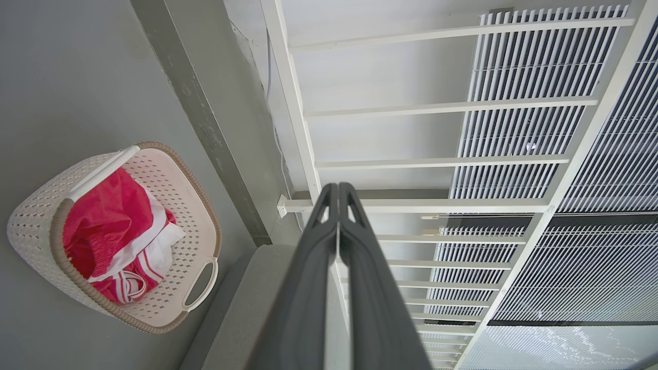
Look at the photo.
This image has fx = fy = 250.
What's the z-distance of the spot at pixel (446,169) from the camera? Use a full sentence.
The spot at pixel (446,169) has a depth from the camera of 108 centimeters.
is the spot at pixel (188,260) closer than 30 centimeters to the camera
no
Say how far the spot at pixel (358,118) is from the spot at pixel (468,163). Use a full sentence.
The segment joining the spot at pixel (358,118) and the spot at pixel (468,163) has a length of 44 centimeters.
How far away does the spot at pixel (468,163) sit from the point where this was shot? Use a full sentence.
Measured from the camera, the spot at pixel (468,163) is 78 centimeters away.
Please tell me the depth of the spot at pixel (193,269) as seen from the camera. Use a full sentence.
Along the camera's viewing axis, the spot at pixel (193,269) is 49 centimeters out.
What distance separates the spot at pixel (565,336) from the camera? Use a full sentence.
Along the camera's viewing axis, the spot at pixel (565,336) is 145 centimeters out.
